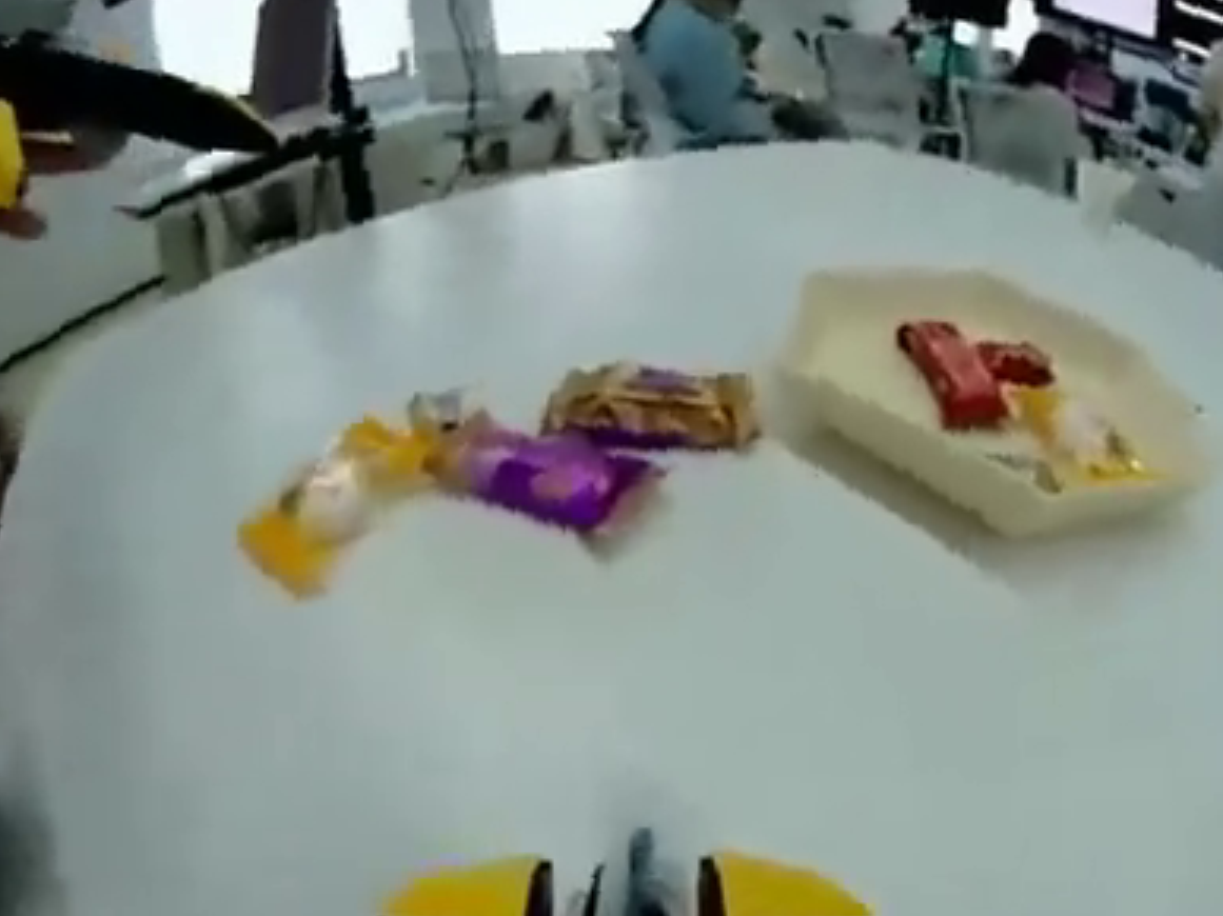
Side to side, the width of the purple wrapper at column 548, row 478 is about 3.0 cm.
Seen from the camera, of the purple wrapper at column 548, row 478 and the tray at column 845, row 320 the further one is the tray.
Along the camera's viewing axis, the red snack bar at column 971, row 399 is 25.3 cm out.
